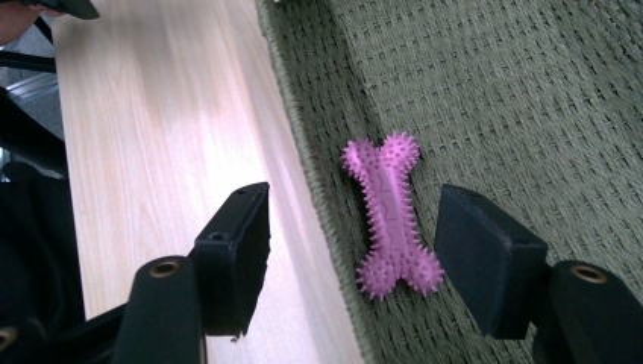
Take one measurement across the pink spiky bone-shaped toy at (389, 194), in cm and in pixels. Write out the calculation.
Actual size ≈ 9.5 cm
Edges: (383, 144), (400, 278)
Size in pixels = √((400 - 383)² + (278 - 144)²) = 135 px
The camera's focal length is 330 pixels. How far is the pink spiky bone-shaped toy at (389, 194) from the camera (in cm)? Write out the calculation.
Distance = focal length · actual size / size in pixels = 330 · 9.5 / 135 = 23.2 cm
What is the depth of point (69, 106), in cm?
35.0
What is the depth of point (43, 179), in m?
0.434
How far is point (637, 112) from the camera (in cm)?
24.6
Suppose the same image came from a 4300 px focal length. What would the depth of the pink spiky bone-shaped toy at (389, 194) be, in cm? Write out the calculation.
Distance = focal length · actual size / size in pixels = 4300 · 9.5 / 135 = 302.6 cm
